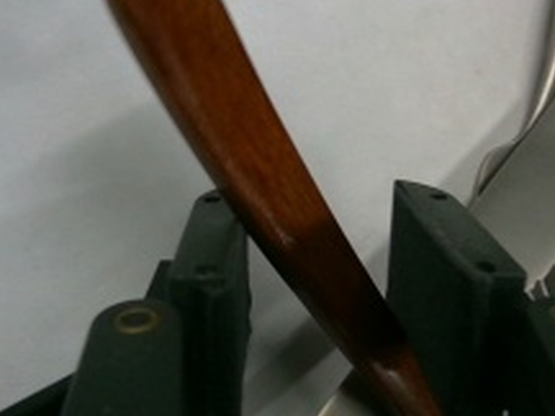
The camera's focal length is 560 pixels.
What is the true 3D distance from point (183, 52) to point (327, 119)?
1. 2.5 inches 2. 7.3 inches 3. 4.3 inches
1
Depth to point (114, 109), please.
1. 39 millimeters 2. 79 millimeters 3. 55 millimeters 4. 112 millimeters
4
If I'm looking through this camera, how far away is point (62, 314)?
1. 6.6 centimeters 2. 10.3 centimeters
2
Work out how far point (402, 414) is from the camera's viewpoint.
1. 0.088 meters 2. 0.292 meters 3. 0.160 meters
1
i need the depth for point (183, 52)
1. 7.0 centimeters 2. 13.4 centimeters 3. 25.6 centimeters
1
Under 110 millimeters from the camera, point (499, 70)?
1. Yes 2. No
2
